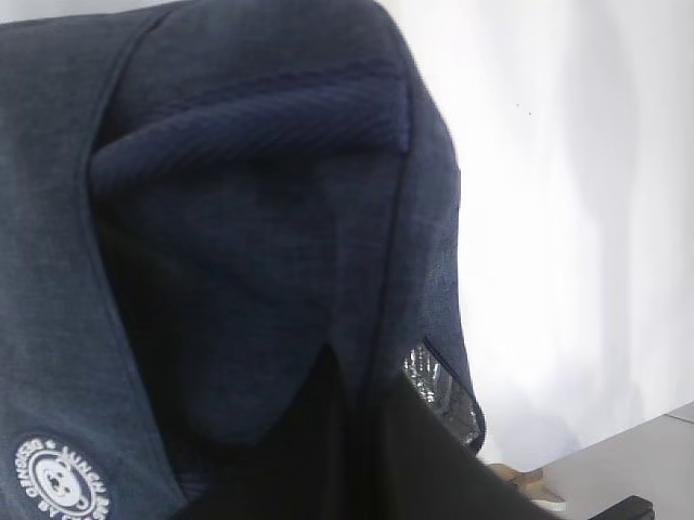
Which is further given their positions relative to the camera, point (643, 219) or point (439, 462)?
point (643, 219)

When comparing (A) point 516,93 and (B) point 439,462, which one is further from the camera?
(A) point 516,93

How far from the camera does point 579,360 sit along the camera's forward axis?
0.596 m

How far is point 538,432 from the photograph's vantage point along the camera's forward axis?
0.559m

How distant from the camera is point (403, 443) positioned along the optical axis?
0.078 m

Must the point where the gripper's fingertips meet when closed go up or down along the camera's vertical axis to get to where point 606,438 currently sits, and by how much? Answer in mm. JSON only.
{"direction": "down", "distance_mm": 198}

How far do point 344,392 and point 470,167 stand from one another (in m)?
0.426

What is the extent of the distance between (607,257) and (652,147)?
15.9 cm

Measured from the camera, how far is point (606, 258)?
0.618 m

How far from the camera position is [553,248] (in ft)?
1.851

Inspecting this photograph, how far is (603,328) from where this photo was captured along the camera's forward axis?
2.031 feet

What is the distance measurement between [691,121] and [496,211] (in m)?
0.391

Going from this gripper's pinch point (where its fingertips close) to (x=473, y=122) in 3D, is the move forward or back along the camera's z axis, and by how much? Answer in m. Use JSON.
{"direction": "forward", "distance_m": 0.374}

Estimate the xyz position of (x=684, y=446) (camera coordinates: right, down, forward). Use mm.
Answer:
(539, 327, 857)

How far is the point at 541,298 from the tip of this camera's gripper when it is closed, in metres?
0.480

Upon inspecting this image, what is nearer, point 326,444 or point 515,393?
point 326,444

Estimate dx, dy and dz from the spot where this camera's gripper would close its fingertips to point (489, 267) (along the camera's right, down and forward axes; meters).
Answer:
(0.135, -0.008, 0.392)

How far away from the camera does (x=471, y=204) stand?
1.632 feet

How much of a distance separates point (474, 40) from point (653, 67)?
30.6cm

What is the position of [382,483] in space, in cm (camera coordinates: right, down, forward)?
(0.5, 3.2, 7.0)

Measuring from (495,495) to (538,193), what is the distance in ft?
1.711

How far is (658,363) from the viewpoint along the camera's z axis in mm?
692

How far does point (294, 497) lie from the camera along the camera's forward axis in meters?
0.065

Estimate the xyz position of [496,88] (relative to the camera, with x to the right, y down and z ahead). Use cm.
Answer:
(14.2, -14.7, 51.0)

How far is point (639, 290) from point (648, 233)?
2.87 inches
